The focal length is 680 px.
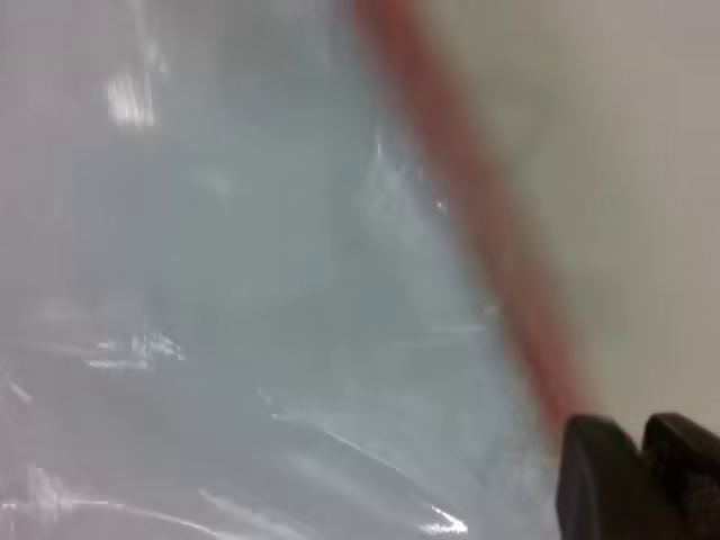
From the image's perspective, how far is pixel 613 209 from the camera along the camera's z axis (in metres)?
0.261

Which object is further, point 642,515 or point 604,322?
point 604,322

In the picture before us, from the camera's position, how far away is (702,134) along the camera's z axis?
10.36 inches

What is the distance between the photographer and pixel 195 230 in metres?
0.278

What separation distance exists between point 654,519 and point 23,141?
28.6 cm

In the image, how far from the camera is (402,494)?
0.812 feet

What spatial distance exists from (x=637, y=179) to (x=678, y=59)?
0.173ft

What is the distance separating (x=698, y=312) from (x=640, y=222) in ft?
0.126

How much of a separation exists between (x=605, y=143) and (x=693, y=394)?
0.099 metres

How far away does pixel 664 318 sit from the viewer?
250 mm

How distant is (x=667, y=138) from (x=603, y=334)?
0.080 m

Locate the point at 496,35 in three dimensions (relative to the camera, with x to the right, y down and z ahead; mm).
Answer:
(58, -99, 282)

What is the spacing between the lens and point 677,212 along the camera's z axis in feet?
0.847

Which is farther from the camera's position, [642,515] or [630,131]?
[630,131]

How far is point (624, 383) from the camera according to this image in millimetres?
247

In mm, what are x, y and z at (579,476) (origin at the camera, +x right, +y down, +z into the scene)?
(38, 34, 116)

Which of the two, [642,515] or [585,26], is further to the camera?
[585,26]

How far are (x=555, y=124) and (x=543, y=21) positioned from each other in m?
0.044

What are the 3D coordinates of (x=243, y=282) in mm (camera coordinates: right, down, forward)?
(-44, 3, 271)

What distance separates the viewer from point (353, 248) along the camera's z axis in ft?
0.888

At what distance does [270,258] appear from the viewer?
27.1 centimetres
